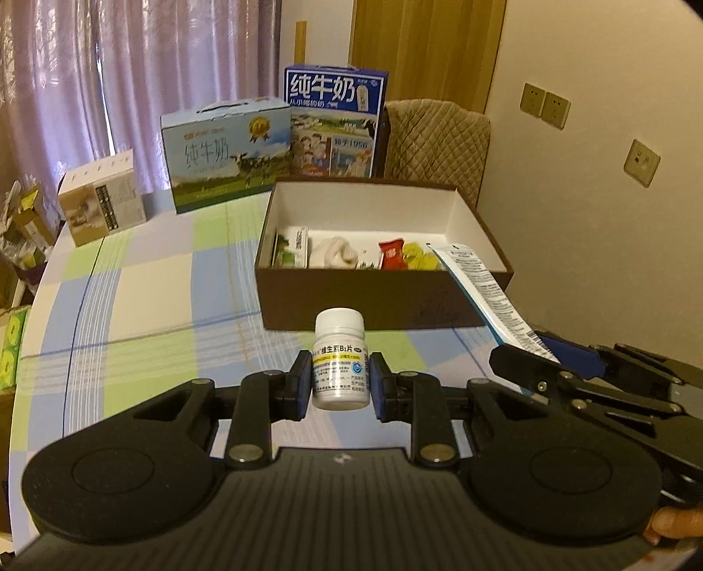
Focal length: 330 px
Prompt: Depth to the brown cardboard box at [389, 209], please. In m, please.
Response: 0.607 meters

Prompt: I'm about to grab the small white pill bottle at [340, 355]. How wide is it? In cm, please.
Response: 2.5 centimeters

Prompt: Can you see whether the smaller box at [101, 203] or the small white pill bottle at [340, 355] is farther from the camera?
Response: the smaller box

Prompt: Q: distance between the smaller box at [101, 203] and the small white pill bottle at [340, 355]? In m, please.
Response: 0.650 meters

